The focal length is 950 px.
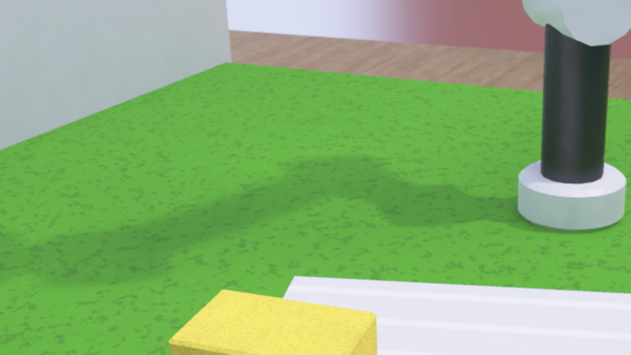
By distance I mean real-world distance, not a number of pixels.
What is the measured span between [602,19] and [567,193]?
13.5 centimetres

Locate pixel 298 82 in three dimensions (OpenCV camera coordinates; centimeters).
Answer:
(-2.2, -12.2, 122.6)

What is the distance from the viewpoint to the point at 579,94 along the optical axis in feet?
2.38

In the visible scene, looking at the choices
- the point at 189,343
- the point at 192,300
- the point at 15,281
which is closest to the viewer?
the point at 189,343

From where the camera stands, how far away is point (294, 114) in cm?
109.2

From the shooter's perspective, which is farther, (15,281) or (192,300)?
(15,281)

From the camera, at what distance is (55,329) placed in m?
0.64

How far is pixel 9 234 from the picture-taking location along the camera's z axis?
80.3 centimetres

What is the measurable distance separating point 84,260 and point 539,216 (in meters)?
0.36

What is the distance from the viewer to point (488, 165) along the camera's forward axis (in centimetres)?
89.9

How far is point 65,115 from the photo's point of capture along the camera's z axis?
1.10 metres

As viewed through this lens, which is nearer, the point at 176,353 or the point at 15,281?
the point at 176,353

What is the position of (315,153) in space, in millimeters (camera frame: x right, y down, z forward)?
(0, -24, 958)

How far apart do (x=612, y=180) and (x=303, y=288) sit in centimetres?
26.4

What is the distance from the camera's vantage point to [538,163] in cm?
79.7

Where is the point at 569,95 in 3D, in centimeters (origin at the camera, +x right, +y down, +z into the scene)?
(19.3, -6.2, 72.6)

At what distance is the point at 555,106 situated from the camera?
735mm

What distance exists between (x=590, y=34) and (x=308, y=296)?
279 mm

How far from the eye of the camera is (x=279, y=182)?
88.6 cm

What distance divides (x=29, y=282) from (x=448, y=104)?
0.56 metres

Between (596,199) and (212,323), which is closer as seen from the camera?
(212,323)

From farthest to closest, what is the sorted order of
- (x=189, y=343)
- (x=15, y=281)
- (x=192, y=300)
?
(x=15, y=281)
(x=192, y=300)
(x=189, y=343)

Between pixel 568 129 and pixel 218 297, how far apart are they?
311mm
